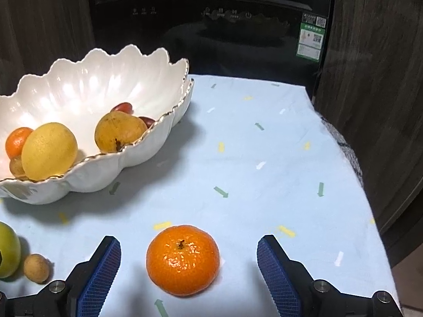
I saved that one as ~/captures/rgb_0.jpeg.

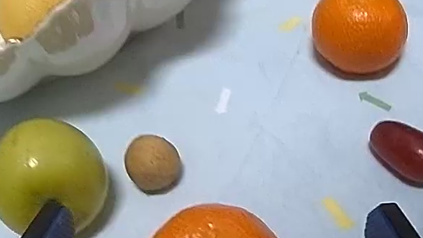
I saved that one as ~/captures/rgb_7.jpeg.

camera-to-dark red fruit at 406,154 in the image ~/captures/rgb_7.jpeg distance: 6.2 in
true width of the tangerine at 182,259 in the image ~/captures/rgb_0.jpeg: 1.8 in
